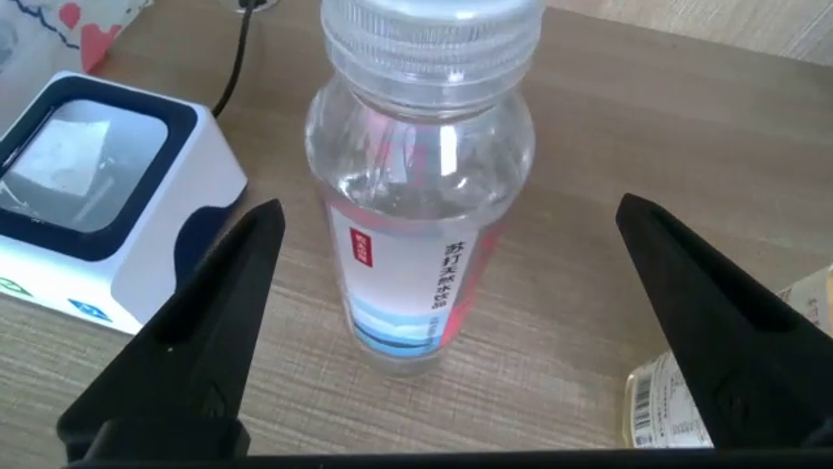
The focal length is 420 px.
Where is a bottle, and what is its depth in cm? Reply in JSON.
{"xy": [423, 261], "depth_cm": 10.1}
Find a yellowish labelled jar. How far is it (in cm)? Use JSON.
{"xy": [667, 394], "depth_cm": 18.1}
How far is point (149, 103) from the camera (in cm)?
21.7
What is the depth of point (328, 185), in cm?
9.2
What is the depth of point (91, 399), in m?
0.063
